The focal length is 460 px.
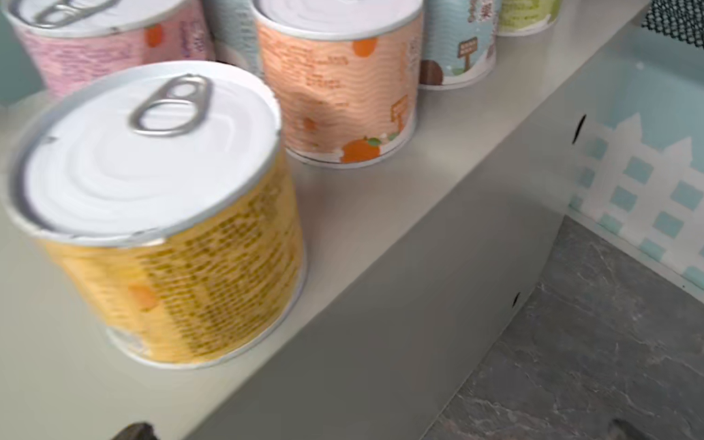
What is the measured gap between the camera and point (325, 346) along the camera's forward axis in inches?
7.31

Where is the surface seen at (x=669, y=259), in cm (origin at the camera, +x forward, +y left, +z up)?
(59.6, -43.0, -5.0)

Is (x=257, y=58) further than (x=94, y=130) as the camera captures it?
Yes

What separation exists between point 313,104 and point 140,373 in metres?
0.111

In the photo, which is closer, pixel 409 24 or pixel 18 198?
pixel 18 198

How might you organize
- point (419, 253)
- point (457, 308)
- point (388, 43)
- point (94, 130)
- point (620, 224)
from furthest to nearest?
point (620, 224) → point (457, 308) → point (419, 253) → point (388, 43) → point (94, 130)

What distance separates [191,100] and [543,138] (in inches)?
8.17

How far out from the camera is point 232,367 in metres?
0.157

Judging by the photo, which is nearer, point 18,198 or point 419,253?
point 18,198

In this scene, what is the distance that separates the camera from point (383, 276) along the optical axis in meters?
0.193

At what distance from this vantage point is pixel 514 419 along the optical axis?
478 mm

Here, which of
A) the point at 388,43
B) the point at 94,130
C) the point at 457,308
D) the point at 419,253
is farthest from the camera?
the point at 457,308

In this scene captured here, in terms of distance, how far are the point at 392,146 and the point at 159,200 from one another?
4.66 inches

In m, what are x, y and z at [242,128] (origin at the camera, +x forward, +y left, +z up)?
(0.138, 0.032, 0.026)

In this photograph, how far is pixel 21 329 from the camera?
0.555 ft

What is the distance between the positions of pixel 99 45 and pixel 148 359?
11.2 cm

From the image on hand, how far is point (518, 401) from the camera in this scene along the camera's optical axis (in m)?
0.489

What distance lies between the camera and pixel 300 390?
0.190m

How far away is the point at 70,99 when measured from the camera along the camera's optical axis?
147 mm

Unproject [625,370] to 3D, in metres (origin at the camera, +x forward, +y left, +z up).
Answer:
(0.502, -0.306, -0.156)

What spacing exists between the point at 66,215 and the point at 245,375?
71 millimetres

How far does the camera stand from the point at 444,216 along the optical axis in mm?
211

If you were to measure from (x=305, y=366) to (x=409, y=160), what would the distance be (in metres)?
0.096
